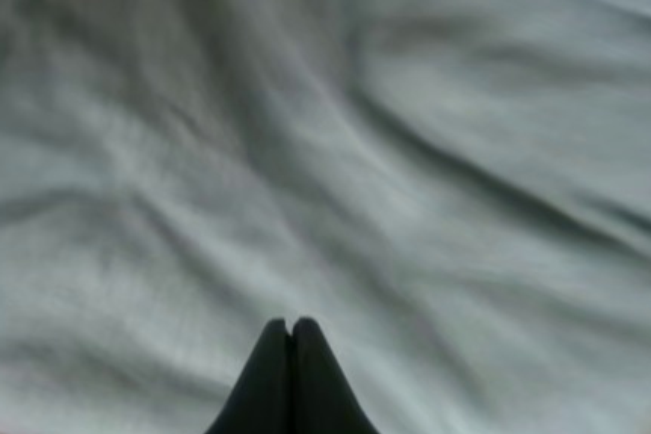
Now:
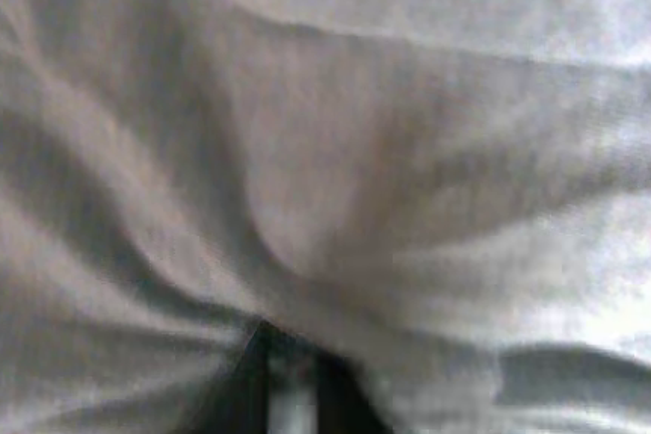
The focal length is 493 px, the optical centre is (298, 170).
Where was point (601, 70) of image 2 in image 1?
out of view
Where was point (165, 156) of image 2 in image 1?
out of view
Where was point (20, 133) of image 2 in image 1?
out of view
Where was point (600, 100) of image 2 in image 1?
out of view
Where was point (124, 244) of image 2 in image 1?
out of view
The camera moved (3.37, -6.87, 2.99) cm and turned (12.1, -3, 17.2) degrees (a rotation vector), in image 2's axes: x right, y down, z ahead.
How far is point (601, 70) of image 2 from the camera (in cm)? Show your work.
Match in image 1: out of view, so can't triangulate
Estimated depth ≈ 9.3 cm
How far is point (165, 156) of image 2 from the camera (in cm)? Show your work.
Match in image 1: out of view, so can't triangulate
Estimated depth ≈ 10.5 cm
